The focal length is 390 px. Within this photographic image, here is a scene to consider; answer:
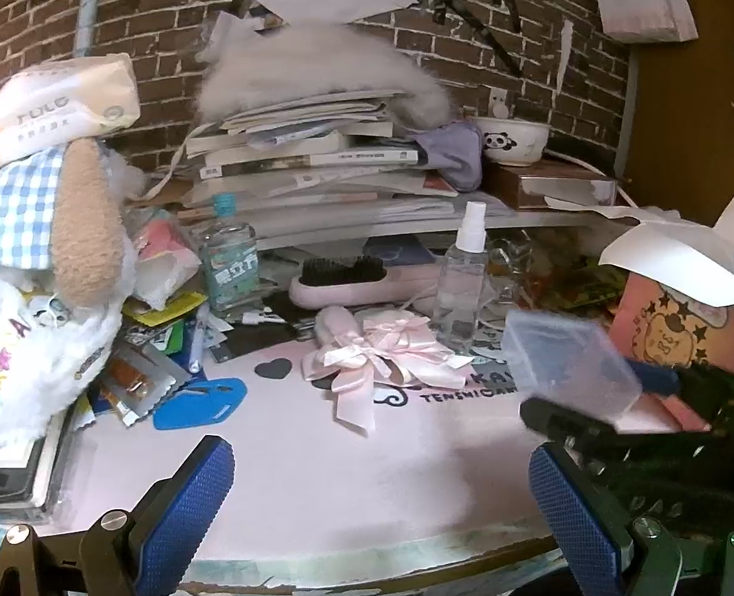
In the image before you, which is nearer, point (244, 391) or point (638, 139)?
point (244, 391)

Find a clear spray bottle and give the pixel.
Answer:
(461, 296)

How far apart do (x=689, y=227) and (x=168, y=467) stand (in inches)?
19.71

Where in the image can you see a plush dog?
[19,296]

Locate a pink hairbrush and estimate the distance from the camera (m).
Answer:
(351, 285), 0.369 m

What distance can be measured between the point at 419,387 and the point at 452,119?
431 millimetres

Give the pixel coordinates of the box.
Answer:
[567, 366]

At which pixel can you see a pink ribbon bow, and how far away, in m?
(378, 352), 0.276 m

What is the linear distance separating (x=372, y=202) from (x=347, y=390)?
232 mm

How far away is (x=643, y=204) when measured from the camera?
692 mm

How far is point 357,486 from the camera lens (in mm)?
201

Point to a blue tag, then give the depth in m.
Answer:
(200, 404), 0.245 m

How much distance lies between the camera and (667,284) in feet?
0.65

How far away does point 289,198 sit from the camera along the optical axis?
404 mm

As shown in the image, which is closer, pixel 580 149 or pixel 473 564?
pixel 473 564

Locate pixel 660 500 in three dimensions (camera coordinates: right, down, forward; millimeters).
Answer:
(114, 75, 102)

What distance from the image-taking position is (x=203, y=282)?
344 millimetres

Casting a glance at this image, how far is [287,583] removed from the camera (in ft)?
0.47

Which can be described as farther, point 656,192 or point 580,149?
point 656,192

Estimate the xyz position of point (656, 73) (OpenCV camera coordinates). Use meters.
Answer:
(0.642, -0.534, 0.579)

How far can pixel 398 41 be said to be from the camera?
0.62 metres

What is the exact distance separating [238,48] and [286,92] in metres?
0.13

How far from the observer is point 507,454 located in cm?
22.7
